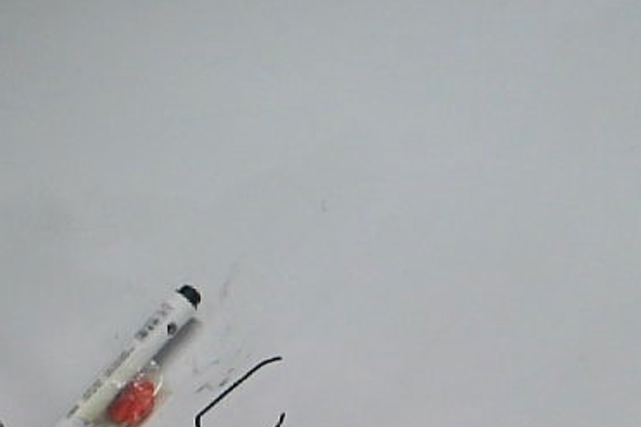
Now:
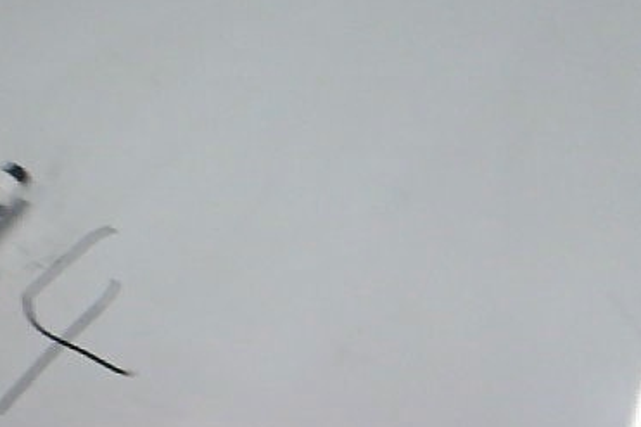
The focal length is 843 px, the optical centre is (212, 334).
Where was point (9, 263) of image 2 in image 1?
[181, 381]
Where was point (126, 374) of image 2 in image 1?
out of view
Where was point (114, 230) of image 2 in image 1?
[280, 359]
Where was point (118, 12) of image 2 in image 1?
[292, 136]
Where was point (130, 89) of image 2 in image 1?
[302, 215]
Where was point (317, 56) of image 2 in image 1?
[490, 195]
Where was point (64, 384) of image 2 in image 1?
out of view
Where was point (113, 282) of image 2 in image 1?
[279, 412]
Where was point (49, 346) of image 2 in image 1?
out of view
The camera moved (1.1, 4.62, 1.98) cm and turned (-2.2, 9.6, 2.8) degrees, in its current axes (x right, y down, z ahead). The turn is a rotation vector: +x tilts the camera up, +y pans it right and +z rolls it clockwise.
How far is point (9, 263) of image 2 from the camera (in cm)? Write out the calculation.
Same point in image 1: (181, 381)
Lens distortion: small
Corrected for the turn = (181, 381) rotated by (2.2, -9.6, -2.8) degrees = (39, 354)
Parallax in y = 354 - 263 = 91 px
Pixels from centre = 354 - 334 = 20 px
Depth = (focal length · move down - pixels from centre · move ahead) / parallax = (843 · 4.62 - 20 · 1.98) / 91 = (3894.66 - 39.6) / 91 = 3855.06 / 91 = 42.4 cm
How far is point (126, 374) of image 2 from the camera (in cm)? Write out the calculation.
Same point in image 1: out of view, so can't triangulate
Estimated depth ≈ 35.8 cm
